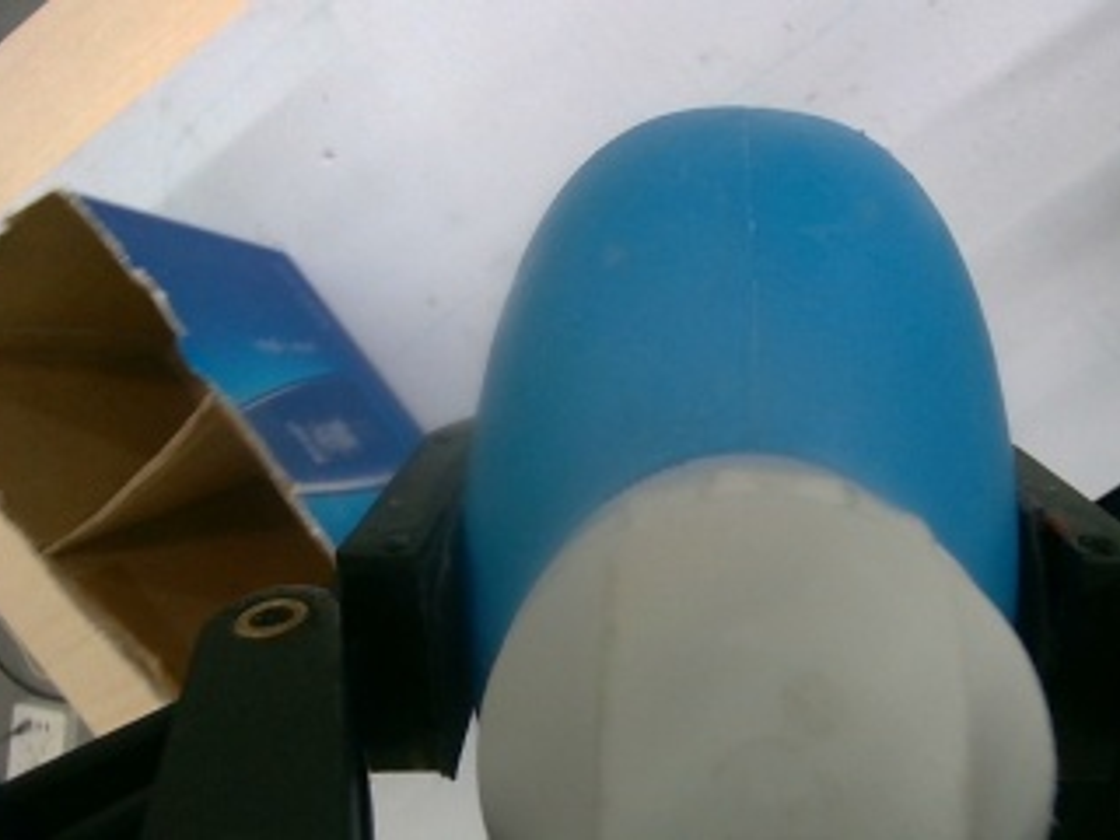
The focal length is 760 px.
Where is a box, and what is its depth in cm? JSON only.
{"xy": [145, 474], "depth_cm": 28.7}
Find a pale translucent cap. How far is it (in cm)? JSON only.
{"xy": [764, 677], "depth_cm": 5.3}
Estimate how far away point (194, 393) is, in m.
0.440
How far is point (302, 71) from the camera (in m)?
0.429
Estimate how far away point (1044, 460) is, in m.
0.426
